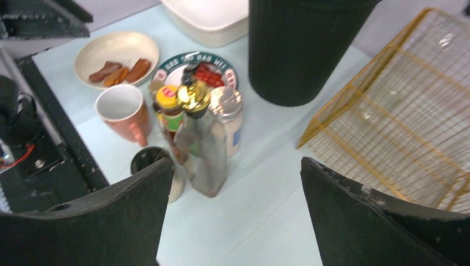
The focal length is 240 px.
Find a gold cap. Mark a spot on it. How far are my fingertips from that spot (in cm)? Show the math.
Where the fingertips would meet: at (236, 161), depth ≈ 14.9 cm
Gold cap: at (193, 94), depth ≈ 22.1 cm
Forward = object depth - fingertip depth = 22.1 - 14.9 = 7.2 cm
Right of the fingertips ≈ -4.0 cm
Down from the fingertips ≈ -5.4 cm
Total distance = sqrt(forward^2 + right^2 + down^2) = sqrt(7.2^2 + (-4.0)^2 + (-5.4)^2) = 9.8 cm
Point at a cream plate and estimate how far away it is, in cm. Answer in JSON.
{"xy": [123, 46], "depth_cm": 62.1}
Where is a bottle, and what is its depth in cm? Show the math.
Location: (199, 137)
Edges: (177, 146), (224, 129)
Size in the image = sqrt((224 - 177)^2 + (146 - 129)^2) = 50 px
Real size ≈ 6.1 cm
Depth = focal length * real size / size in the image = 240 * 6.1 / 50 = 29.3 cm
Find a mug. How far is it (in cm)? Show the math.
Location: (121, 110)
Edges: (105, 90), (150, 131)
Size in the image = sqrt((150 - 105)^2 + (131 - 90)^2) = 61 px
Real size ≈ 10.9 cm
Depth = focal length * real size / size in the image = 240 * 10.9 / 61 = 42.9 cm
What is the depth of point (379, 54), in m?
0.376
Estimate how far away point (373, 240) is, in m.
0.070
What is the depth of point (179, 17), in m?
0.593
